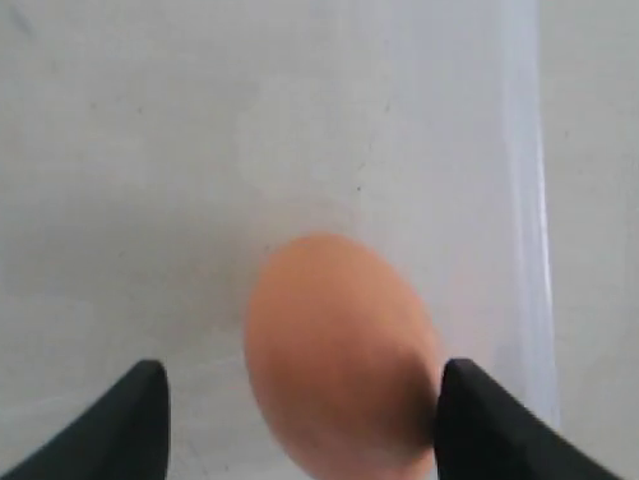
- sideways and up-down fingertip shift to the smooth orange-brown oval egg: 0.007 m to the right, 0.011 m up
